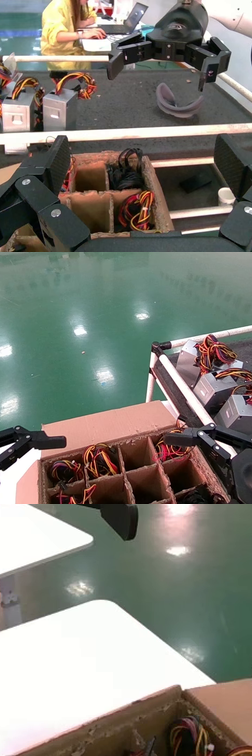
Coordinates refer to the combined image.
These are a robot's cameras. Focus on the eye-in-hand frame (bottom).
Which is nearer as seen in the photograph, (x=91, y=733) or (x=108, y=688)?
(x=91, y=733)

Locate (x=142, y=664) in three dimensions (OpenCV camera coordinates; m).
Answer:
(0.032, 0.074, 1.011)

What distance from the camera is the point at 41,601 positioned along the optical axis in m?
2.421

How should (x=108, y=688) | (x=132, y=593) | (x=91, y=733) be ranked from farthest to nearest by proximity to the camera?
(x=132, y=593)
(x=108, y=688)
(x=91, y=733)

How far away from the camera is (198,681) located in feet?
3.215

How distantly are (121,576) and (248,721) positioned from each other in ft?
7.118

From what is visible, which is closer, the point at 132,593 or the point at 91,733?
the point at 91,733

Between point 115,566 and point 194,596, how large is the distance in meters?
0.540

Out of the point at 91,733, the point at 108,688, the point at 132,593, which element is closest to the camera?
the point at 91,733

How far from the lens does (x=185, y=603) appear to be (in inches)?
94.94

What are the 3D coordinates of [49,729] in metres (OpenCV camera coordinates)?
(-0.139, 0.180, 0.842)

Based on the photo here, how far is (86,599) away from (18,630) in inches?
52.24

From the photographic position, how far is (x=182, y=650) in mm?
2089

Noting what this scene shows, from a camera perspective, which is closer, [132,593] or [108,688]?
[108,688]

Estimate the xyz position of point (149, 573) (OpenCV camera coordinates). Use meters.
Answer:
(0.121, -0.318, 2.667)

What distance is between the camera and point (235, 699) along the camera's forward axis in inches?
21.56

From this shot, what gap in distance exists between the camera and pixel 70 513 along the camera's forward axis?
341.8cm

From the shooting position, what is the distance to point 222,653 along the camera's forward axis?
6.841 ft

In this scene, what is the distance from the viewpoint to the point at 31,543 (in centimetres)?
152.8

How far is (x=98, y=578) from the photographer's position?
2.625m

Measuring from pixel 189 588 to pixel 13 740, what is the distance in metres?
1.841

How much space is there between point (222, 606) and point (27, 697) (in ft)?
5.341

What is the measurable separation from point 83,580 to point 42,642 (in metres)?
1.569
